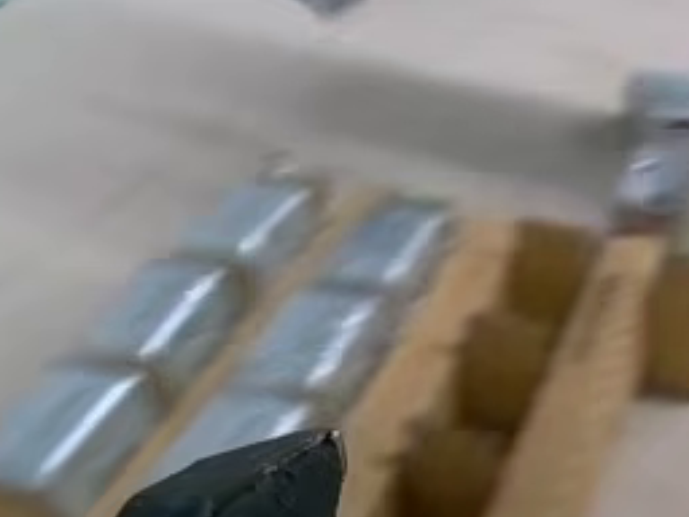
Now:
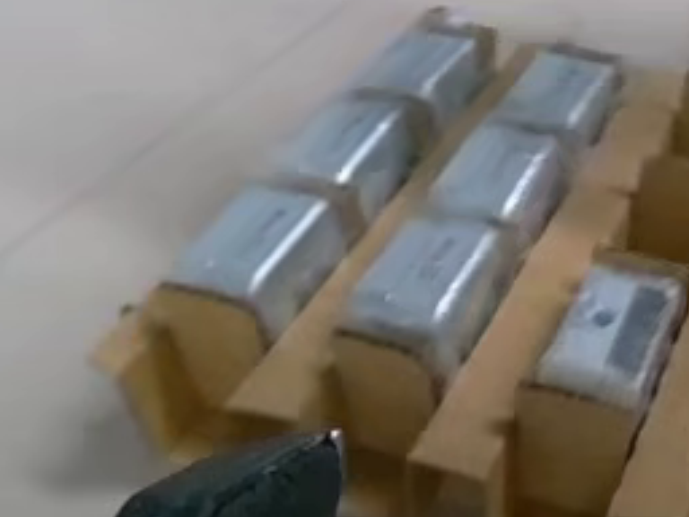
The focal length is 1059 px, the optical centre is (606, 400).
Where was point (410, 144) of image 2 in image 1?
[233, 304]
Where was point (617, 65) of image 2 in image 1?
[447, 214]
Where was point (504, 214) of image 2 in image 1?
[314, 383]
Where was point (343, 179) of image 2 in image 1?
[148, 352]
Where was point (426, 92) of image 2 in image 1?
[247, 251]
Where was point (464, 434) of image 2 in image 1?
out of view
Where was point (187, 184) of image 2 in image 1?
[12, 343]
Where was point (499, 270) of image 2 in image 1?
hidden
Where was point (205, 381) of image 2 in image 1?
out of view
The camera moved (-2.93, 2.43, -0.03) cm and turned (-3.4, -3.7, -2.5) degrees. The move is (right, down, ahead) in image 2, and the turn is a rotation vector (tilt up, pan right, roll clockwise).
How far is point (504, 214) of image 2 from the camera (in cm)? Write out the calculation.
In image 1: (314, 383)
Lens distortion: small
Without the rotation = (314, 383) rotated by (3.4, 3.7, 2.5) degrees = (388, 310)
Shift in x = 388 − 504 = -116 px
Pixels from centre = 388 − 606 = -218 px
Depth = (focal length × move right − pixels from centre × move ahead) ÷ shift = (1059 × (-2.93) − (-218) × (-0.03)) ÷ (-116) = (-3102.87 − 6.54) ÷ (-116) = -3109.41 ÷ (-116) = 26.8 cm
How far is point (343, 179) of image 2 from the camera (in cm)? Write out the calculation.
In image 1: (148, 352)
Lens distortion: small
Without the rotation = (148, 352) rotated by (3.4, 3.7, 2.5) degrees = (229, 273)
Shift in x = 229 − 343 = -114 px
Pixels from centre = 229 − 606 = -377 px
Depth = (focal length × move right − pixels from centre × move ahead) ÷ shift = (1059 × (-2.93) − (-377) × (-0.03)) ÷ (-114) = (-3102.87 − 11.31) ÷ (-114) = -3114.18 ÷ (-114) = 27.3 cm
